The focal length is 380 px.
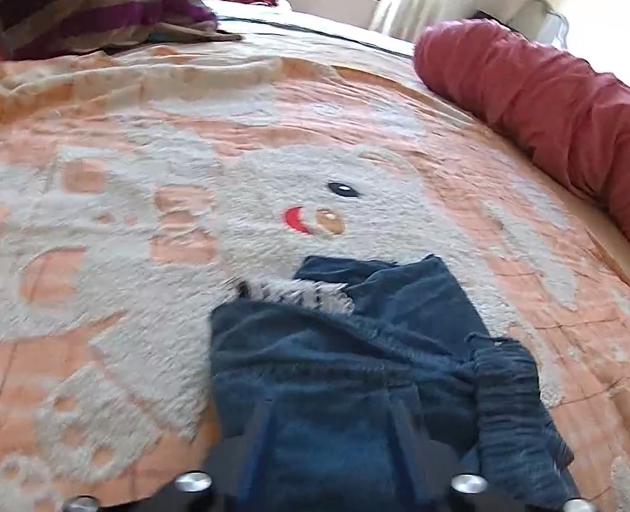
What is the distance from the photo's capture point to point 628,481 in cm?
18.2

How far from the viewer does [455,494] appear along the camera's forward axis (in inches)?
2.57

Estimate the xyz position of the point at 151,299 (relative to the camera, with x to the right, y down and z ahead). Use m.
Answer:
(-0.099, 0.023, 0.216)

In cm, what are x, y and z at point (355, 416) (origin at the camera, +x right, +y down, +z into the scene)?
(1.6, 6.3, 14.0)

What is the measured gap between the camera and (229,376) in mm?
152

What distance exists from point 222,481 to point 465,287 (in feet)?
0.899

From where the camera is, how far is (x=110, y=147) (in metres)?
0.334

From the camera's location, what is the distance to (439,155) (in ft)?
1.770

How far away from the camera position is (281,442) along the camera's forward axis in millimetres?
126

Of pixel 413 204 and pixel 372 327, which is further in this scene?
pixel 413 204

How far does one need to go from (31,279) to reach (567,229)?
0.651 m

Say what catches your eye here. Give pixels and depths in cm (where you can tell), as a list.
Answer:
- striped pillow (76, 2)
- blue denim pants (368, 343): 17.3 cm
- red bolster (616, 145): 56.3 cm

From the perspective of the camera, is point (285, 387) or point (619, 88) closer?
point (285, 387)

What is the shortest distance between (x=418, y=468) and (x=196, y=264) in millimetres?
205

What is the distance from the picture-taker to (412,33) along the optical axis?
258.6 centimetres

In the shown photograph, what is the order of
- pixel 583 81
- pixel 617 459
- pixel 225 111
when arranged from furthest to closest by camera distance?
pixel 583 81 → pixel 225 111 → pixel 617 459

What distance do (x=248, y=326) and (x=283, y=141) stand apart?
0.986 ft

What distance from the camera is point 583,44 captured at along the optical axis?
2001mm
